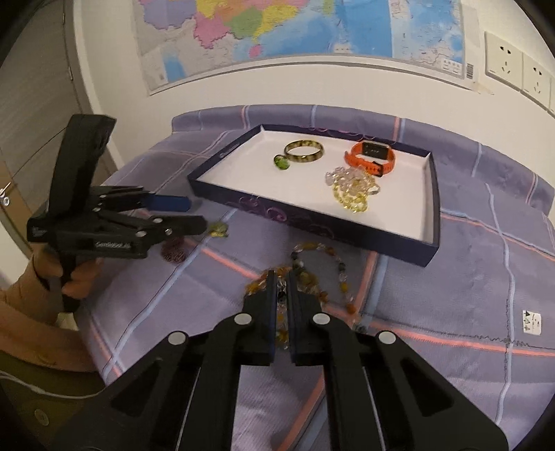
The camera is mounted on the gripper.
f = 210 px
How far from the camera would you say the tray @ (312, 222) is?
=> The range from the camera to the tray @ (312, 222) is 19.7cm.
Which of these two is further from the camera: point (329, 95), point (398, 205)?
=> Comparing point (329, 95) with point (398, 205), the object at greater depth is point (329, 95).
From this vantage point, how far off is point (429, 126)?
=> Looking through the camera, point (429, 126) is about 28.4cm away.
Any idea how far the tray @ (312, 222) is from point (429, 126)?
=> The distance from the tray @ (312, 222) to point (429, 126) is 30.9cm.
